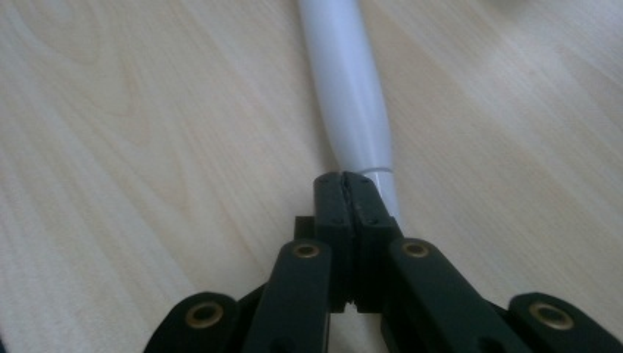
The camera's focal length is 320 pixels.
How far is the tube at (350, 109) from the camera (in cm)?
11.5
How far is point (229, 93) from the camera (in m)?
0.137
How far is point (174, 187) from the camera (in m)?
0.120
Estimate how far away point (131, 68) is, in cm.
13.6
